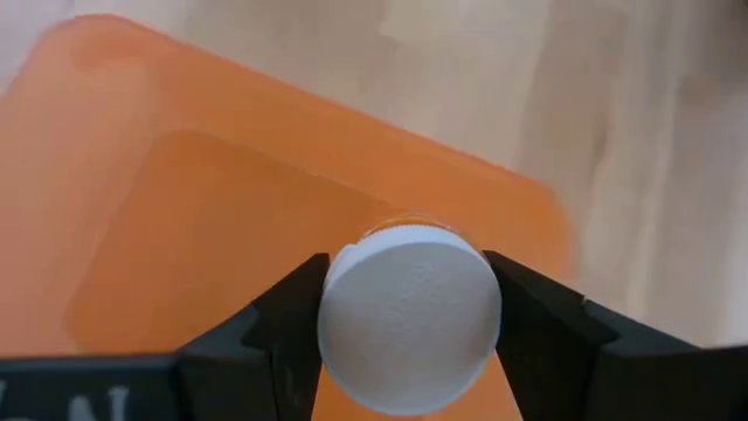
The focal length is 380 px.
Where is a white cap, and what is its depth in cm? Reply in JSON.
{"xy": [409, 323], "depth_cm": 8.2}
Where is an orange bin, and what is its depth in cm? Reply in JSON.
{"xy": [191, 174], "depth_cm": 17.8}
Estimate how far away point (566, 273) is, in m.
0.199
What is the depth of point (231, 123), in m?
0.185
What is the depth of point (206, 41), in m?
0.192
